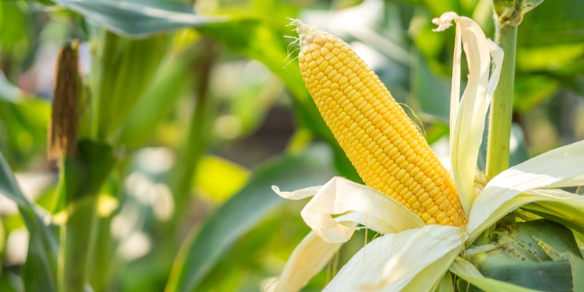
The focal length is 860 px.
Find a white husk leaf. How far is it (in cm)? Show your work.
Pixel: (470, 100)
Opposite edges: (466, 214), (471, 20)
Size in pixels = sqrt((471 - 466)^2 + (214 - 20)^2) = 194 px
True size ≈ 15.2 cm
Distance = focal length * true size / size in pixels = 860 * 15.2 / 194 = 67.4 cm
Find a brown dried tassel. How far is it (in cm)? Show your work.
Pixel: (65, 104)
Opposite edges: (59, 157), (69, 43)
Size in pixels = sqrt((69 - 59)^2 + (157 - 43)^2) = 114 px
True size ≈ 11.1 cm
Distance = focal length * true size / size in pixels = 860 * 11.1 / 114 = 83.7 cm
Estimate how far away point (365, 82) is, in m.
0.663
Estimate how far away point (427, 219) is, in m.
0.671
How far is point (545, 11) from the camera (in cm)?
100.6
